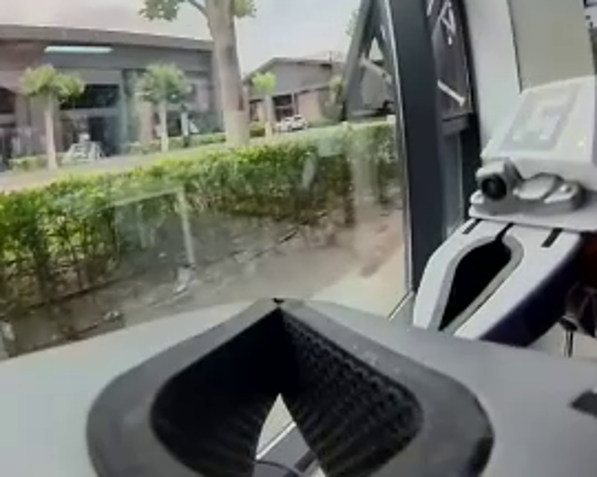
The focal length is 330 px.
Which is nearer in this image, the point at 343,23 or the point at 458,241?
the point at 458,241

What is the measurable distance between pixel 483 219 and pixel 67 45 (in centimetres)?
64.7

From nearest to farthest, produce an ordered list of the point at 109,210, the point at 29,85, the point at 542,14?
the point at 29,85 → the point at 109,210 → the point at 542,14

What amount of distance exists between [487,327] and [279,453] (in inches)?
26.49

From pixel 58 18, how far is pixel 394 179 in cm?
105.4

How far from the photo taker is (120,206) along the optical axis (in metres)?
0.577

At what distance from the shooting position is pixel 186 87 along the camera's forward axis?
0.610 m

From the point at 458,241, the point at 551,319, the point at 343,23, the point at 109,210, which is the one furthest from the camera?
the point at 343,23

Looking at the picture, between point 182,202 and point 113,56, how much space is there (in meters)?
0.322

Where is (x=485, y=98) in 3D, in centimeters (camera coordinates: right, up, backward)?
(100.3, 68.5, -153.7)

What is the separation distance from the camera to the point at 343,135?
3.202 feet

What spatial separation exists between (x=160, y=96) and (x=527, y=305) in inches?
25.61

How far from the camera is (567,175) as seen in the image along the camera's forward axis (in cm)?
16.6

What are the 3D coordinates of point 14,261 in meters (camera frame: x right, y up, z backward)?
(-0.464, -0.066, -0.459)

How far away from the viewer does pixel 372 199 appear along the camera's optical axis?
113.1 centimetres

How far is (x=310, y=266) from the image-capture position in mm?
974

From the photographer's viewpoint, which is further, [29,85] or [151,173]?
[151,173]

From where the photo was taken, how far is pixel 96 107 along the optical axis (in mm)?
499

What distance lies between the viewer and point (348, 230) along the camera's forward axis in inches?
41.94

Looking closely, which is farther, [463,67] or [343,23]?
[463,67]

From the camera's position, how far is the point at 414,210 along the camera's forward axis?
3.679 feet

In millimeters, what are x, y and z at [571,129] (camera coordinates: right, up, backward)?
(162, 54, -161)

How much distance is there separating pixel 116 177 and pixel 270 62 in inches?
18.22
